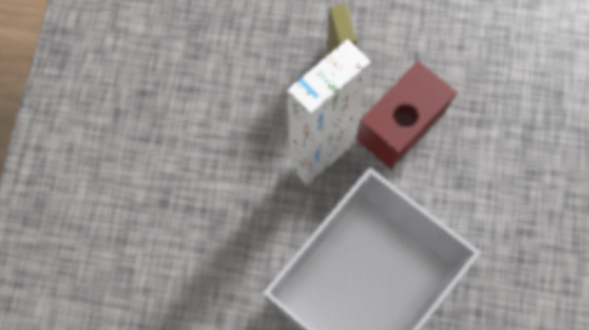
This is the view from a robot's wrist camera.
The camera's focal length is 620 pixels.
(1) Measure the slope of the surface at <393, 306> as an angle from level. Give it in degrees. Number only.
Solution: 0
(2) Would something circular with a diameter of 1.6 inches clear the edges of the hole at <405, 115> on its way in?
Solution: no
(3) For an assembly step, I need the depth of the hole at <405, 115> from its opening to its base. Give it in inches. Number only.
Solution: 0.7
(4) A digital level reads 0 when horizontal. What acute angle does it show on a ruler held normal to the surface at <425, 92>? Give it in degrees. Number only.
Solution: 90
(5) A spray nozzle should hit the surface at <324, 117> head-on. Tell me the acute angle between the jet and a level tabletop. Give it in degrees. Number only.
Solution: 1
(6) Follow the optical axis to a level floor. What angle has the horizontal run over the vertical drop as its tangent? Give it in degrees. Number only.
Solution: 19
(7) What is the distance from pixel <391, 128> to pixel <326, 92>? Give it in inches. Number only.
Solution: 4.5
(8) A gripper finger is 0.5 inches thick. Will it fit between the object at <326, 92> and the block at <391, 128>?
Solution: no
